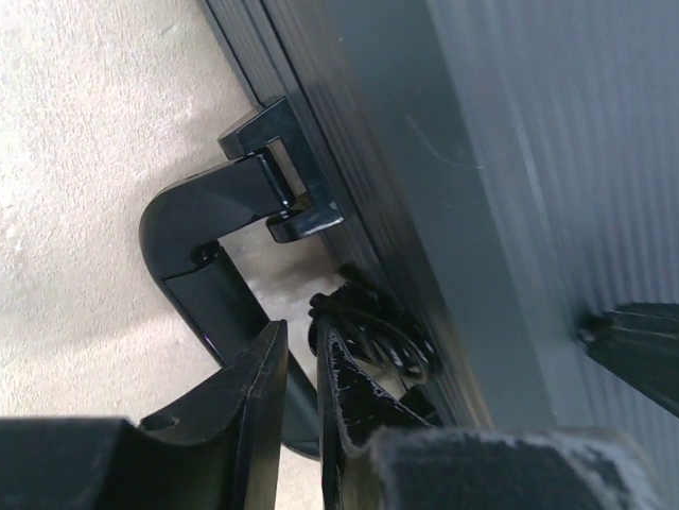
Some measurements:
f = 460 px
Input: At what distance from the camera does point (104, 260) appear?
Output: 15.2 centimeters
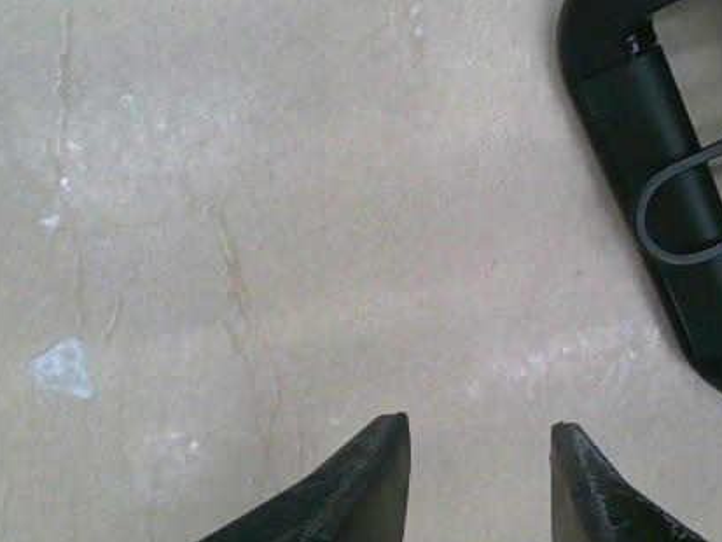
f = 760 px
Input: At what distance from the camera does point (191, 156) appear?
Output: 21.6 centimeters
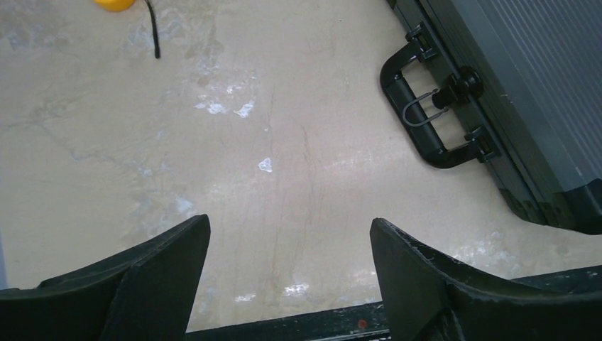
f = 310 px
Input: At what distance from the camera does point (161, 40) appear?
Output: 37.0 centimeters
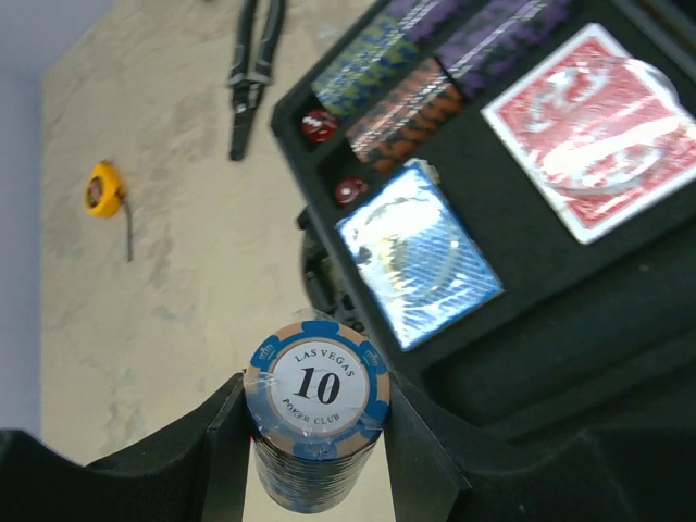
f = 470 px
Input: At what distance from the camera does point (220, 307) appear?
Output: 44.4 centimeters
